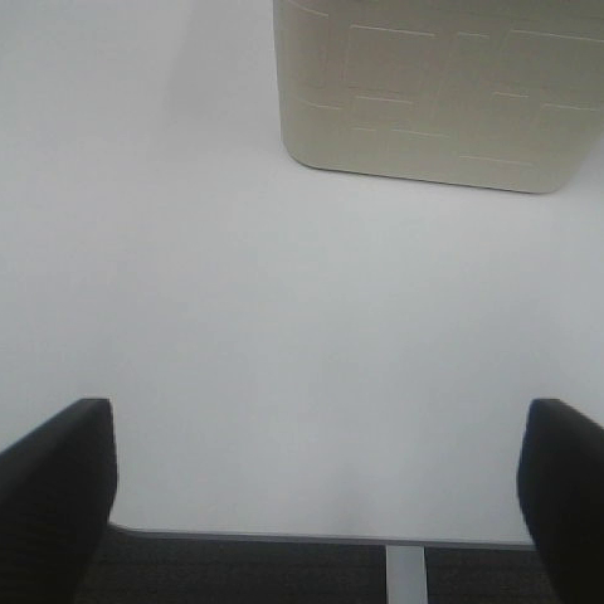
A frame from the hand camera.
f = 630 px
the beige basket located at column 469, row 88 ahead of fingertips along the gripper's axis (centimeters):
29
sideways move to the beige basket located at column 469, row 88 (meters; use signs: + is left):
-0.10
